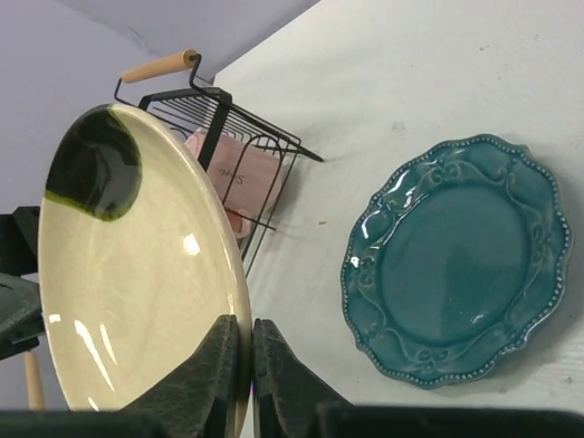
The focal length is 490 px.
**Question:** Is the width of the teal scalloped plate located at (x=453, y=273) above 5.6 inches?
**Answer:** yes

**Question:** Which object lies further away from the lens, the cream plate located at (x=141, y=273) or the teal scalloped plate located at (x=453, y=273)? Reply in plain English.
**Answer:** My answer is the teal scalloped plate.

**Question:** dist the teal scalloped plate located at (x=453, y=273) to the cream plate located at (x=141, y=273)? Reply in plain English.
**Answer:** Roughly 10.9 inches.

